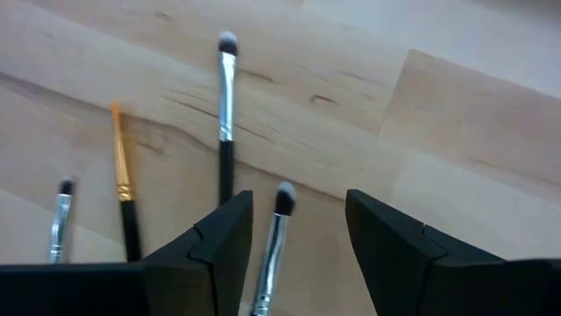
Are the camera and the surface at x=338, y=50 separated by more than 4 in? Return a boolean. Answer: True
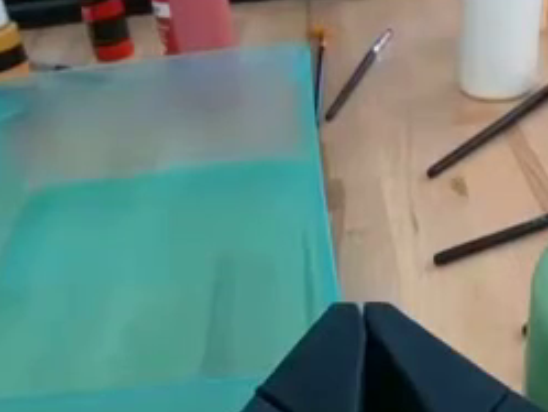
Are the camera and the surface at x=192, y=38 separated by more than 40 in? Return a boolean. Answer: False
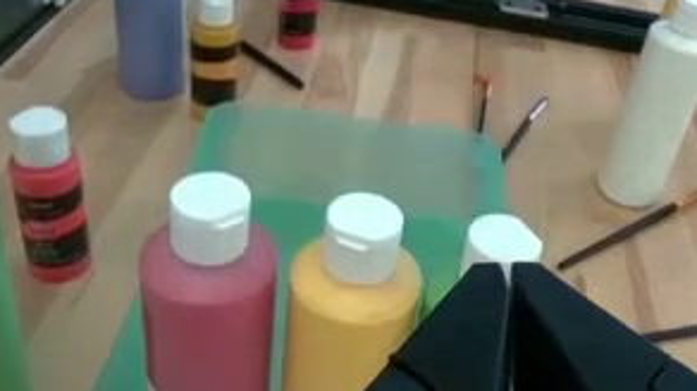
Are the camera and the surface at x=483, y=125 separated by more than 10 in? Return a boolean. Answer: True
